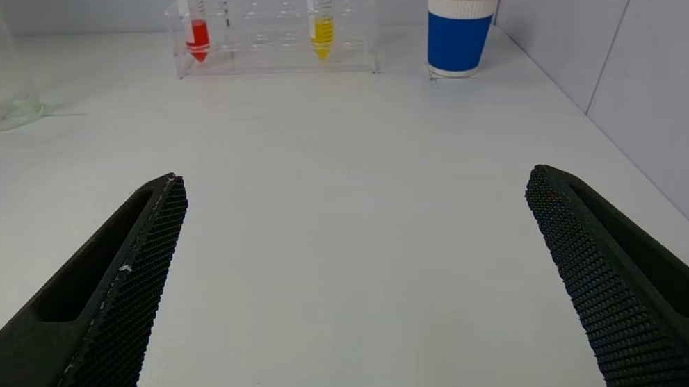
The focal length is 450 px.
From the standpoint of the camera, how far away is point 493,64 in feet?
1.853

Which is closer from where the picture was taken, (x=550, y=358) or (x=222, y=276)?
(x=550, y=358)

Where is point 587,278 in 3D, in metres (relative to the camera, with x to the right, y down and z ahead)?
(0.051, 0.018, 0.098)

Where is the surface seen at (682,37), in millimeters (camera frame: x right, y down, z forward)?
(243, -112, 339)

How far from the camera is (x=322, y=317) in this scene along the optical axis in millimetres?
261

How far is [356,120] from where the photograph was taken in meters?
0.449

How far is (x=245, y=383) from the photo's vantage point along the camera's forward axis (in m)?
0.228

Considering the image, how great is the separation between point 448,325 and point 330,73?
1.205 feet

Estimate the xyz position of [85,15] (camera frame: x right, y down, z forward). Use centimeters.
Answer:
(-38.7, -26.6, 65.8)

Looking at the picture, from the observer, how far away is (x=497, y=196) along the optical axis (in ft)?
1.161

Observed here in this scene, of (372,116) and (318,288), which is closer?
(318,288)

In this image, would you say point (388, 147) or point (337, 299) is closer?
point (337, 299)

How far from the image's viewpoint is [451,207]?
344 millimetres

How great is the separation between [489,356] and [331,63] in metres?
0.400

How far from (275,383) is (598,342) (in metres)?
0.174

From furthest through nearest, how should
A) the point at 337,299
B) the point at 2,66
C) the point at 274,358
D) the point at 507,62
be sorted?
the point at 507,62
the point at 2,66
the point at 337,299
the point at 274,358

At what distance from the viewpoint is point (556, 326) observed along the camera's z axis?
0.259 m

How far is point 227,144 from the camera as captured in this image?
1.364 ft

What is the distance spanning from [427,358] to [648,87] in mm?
295

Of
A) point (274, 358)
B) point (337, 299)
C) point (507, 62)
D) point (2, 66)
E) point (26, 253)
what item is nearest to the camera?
point (274, 358)

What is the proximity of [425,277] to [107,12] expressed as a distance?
2.087 feet

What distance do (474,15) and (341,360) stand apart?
1.278 ft

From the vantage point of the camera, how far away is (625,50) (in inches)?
15.74
